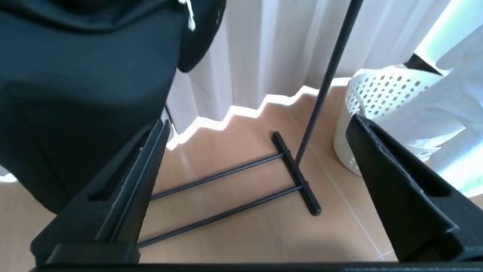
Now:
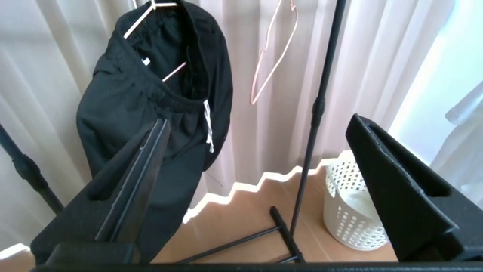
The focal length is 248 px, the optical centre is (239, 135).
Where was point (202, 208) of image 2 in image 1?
[192, 135]
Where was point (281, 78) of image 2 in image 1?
out of view
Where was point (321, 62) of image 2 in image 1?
out of view
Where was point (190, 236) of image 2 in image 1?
[177, 166]
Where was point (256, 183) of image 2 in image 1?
[256, 108]
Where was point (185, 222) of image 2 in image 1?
[171, 149]
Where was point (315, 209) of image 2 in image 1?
[325, 136]
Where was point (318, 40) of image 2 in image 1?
out of view
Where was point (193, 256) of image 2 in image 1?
[182, 186]
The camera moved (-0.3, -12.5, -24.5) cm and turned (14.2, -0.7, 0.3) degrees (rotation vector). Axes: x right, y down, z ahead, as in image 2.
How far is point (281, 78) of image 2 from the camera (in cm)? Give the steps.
In image 1: out of view, so can't triangulate
Depth ≈ 111.2 cm
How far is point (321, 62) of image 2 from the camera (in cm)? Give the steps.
In image 1: out of view, so can't triangulate
Depth ≈ 110.5 cm
